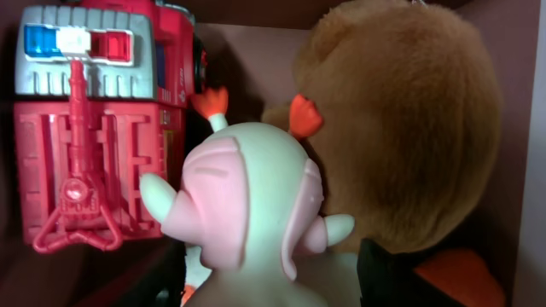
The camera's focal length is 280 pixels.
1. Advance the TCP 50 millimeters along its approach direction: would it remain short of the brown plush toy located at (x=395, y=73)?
No.
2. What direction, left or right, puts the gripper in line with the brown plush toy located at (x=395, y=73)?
My answer: right.
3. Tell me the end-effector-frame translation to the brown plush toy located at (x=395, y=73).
Shift 40 millimeters right, 56 millimeters up and 20 millimeters forward.
